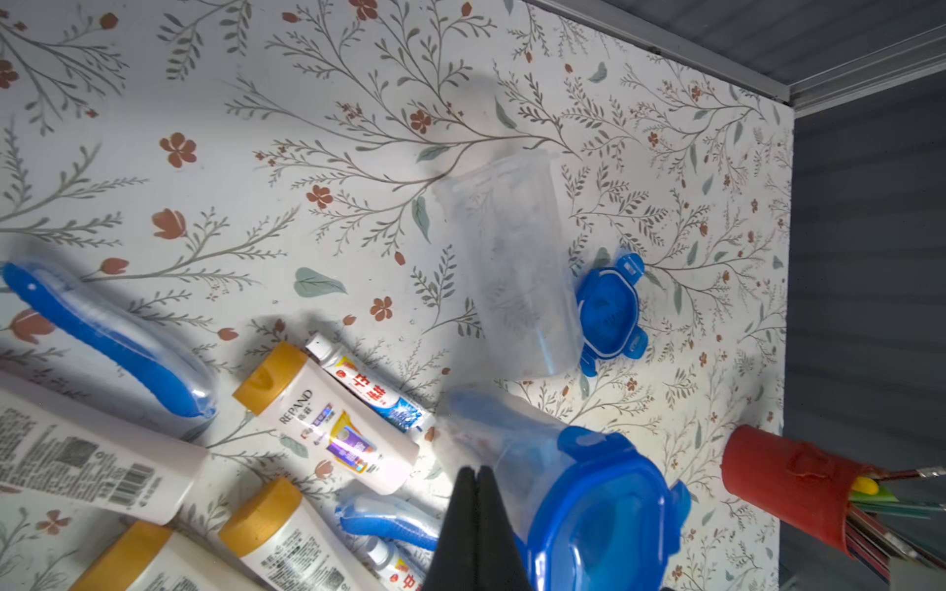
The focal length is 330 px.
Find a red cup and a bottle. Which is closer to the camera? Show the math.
Red cup: pixel (796, 481), depth ≈ 37.6 cm
Bottle: pixel (290, 395), depth ≈ 19.5 cm
Compare the depths: 19.5 < 37.6
Closer: bottle
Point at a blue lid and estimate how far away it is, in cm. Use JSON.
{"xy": [609, 309], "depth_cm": 33.6}
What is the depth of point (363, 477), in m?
0.218
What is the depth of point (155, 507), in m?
0.170
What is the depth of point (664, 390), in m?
0.383
